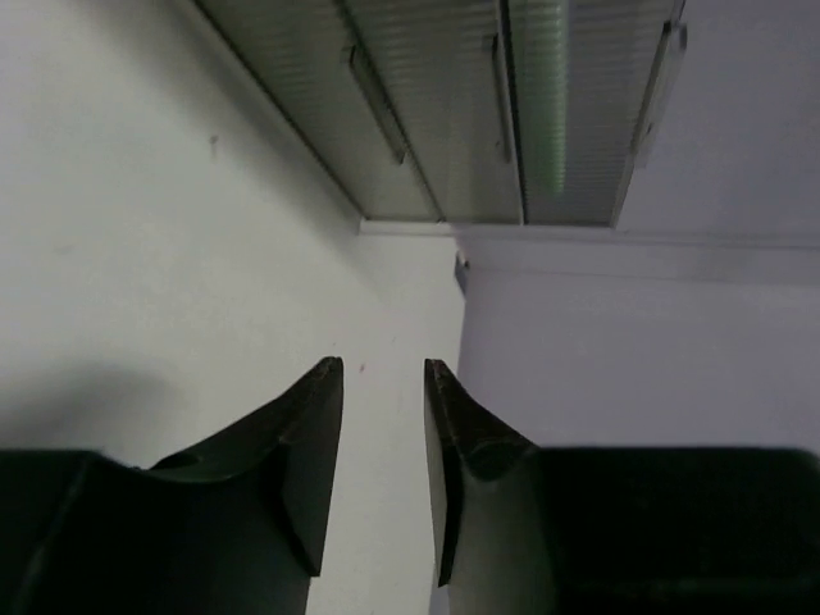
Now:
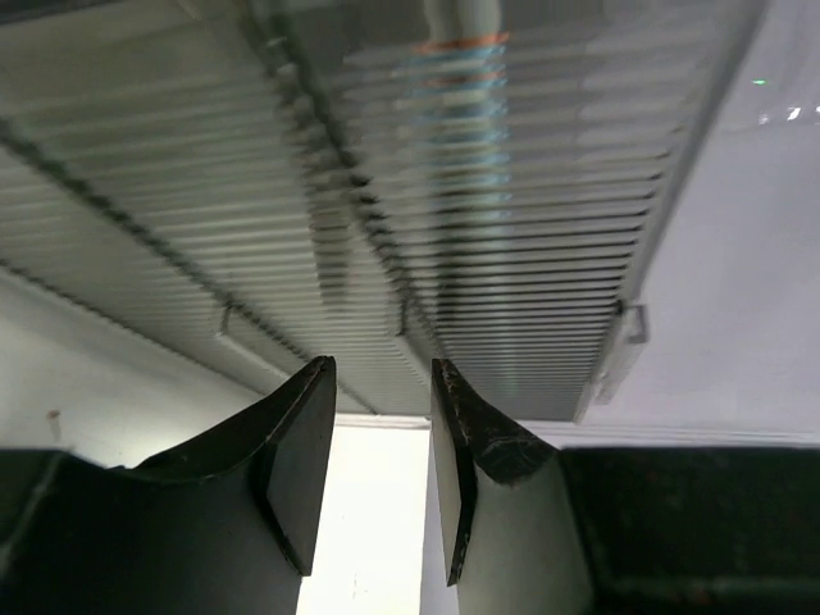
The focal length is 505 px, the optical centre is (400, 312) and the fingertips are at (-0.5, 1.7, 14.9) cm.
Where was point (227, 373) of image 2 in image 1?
[329, 166]
